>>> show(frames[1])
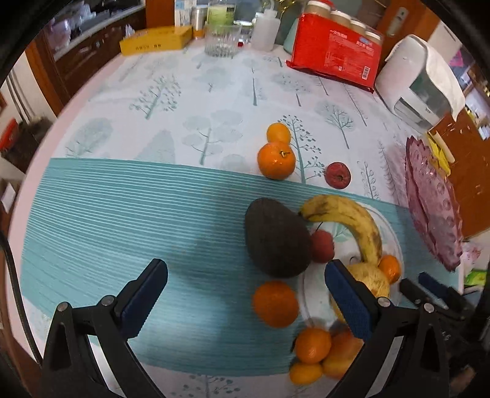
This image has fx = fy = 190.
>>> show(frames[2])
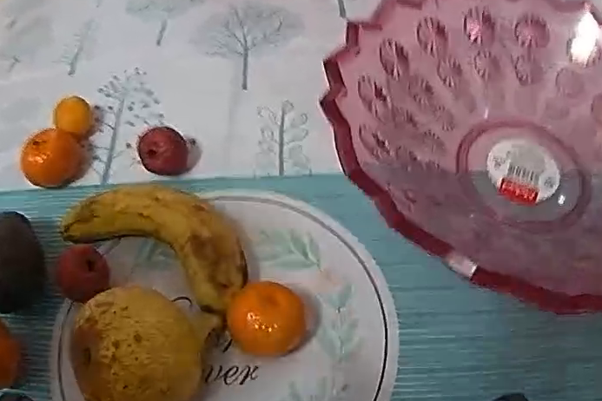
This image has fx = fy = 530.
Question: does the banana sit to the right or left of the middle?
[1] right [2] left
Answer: 2

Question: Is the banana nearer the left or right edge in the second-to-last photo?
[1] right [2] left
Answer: 1

